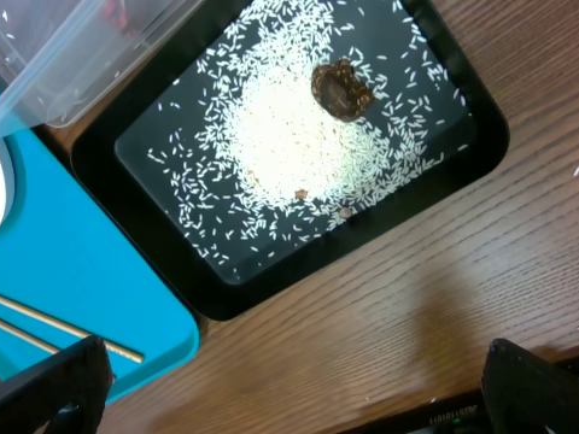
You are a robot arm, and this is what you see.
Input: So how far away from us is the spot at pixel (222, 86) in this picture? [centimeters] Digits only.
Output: 29.0
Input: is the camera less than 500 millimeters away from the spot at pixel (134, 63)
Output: Yes.
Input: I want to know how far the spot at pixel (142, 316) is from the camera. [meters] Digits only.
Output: 0.405
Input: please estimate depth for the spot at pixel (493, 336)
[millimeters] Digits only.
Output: 324
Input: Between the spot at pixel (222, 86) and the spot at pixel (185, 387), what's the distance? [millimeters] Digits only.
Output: 330
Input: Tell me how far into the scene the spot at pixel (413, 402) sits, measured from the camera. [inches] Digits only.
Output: 13.6
